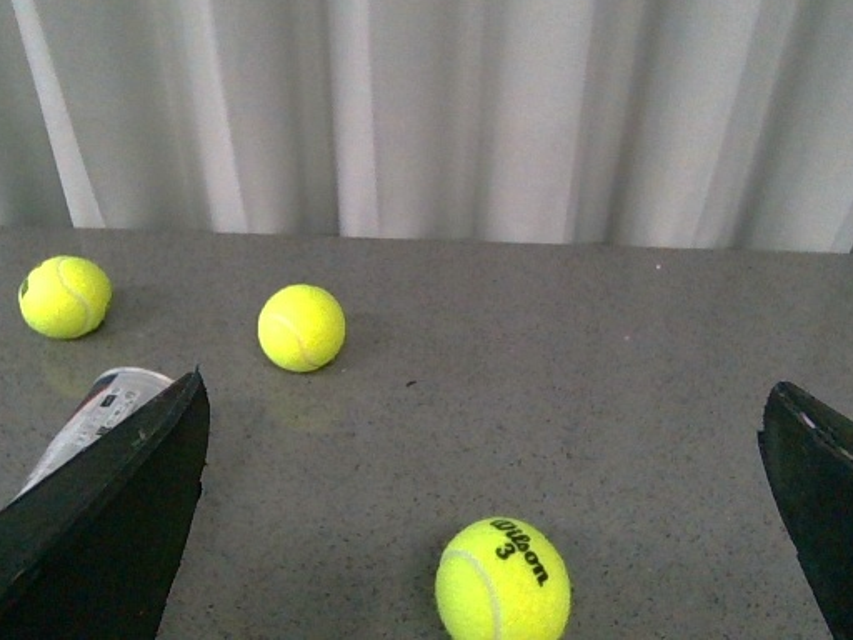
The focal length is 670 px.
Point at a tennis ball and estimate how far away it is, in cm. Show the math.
Position in the image: (502, 580)
Edge pixels: (435, 578), (568, 578)
Span in pixels = 568 - 435 = 133 px
Physical span ~ 6.7 cm
Distance = focal length * physical span / span in pixels = 670 * 6.7 / 133 = 33.8 cm
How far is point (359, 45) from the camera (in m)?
0.605
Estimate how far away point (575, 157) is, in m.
0.666
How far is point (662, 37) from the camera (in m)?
0.628
